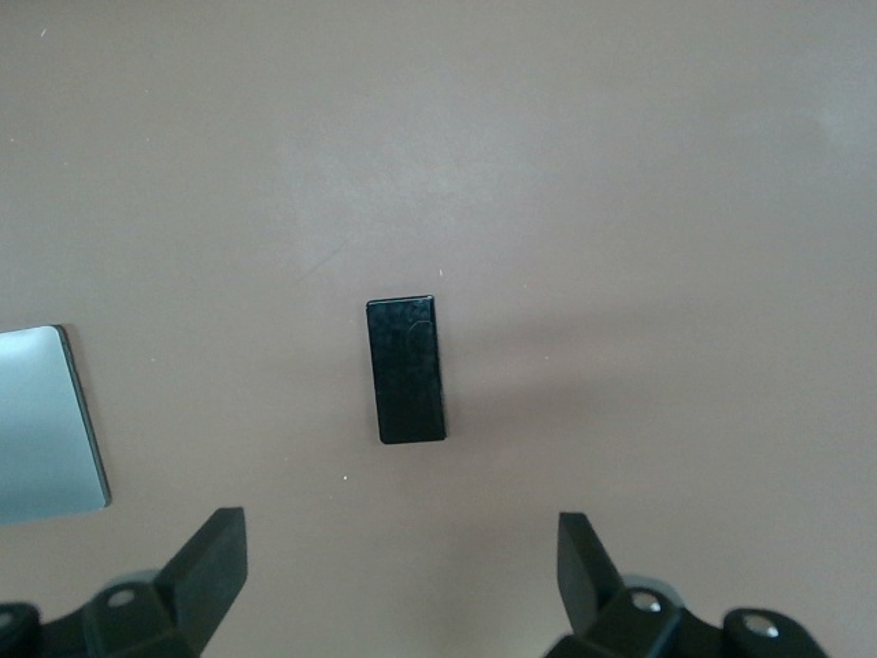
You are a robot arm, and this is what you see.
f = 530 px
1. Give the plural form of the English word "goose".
Geese
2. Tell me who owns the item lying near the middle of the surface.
The photo can't show who owns it, so I can't tell.
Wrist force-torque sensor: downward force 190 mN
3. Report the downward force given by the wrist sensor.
The wrist sensor reads a downward force of 190 mN.
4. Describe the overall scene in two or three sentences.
A small, black rectangular object lies near the middle of a plain beige-grey surface. Part of a flat, silvery-blue object with rounded corners shows at the left edge. Two dark gripper fingers reach in from the bottom corners.
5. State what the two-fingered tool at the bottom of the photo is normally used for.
Gripping and picking up objects
6. How far away along the pointing direction is the point at (407, 369) from the gripper fingertips, in m?
That'd be 0.403 metres.
